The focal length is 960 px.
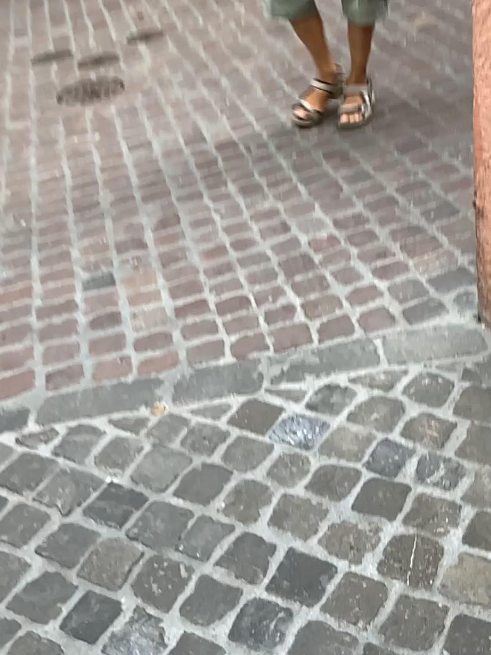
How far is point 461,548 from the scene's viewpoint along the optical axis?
1.67 meters

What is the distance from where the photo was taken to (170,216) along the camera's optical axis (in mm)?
3035

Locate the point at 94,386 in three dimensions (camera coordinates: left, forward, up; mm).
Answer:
(354, 2292, -139)

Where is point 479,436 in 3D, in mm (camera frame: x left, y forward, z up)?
(-464, 1884, -215)

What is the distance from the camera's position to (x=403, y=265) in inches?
96.9

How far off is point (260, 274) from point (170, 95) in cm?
184

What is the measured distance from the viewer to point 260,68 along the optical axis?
13.8 ft

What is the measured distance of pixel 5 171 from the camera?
3737 millimetres

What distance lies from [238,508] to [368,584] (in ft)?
1.05

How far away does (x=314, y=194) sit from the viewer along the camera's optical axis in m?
2.96

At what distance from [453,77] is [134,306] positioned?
68.1 inches

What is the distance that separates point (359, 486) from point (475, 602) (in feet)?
1.12

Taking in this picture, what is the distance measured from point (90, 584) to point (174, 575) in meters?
0.16

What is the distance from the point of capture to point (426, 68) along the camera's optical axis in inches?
146

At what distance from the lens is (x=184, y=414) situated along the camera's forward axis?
2.13 meters

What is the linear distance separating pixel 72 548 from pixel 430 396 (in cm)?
78

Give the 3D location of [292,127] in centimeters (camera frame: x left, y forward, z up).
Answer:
(-17, 350, 74)

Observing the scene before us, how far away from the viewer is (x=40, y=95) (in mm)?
4623
